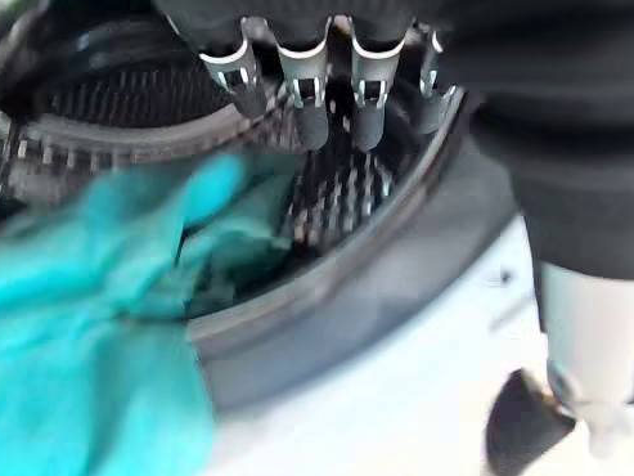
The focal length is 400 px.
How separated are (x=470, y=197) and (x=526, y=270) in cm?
4.3

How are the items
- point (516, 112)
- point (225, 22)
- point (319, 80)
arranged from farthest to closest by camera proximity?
point (319, 80) > point (225, 22) > point (516, 112)

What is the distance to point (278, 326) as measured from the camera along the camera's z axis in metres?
0.18

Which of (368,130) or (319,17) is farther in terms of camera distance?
(368,130)

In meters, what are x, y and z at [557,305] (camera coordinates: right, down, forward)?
(0.048, 0.013, 0.077)

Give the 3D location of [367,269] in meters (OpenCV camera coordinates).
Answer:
(0.024, 0.015, 0.188)

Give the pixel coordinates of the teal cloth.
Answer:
(67,358)

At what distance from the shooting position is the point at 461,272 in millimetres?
183

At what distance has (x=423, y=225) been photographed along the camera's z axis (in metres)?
0.19

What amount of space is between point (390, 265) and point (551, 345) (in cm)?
9.7

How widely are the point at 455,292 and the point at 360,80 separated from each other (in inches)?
4.14

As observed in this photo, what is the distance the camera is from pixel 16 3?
0.28 m

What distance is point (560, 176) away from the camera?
5.7cm

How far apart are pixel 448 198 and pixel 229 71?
0.384 feet

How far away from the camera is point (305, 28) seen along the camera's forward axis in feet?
0.35

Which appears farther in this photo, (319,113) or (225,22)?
(319,113)

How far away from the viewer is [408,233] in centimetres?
19.4

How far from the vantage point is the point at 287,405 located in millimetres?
177
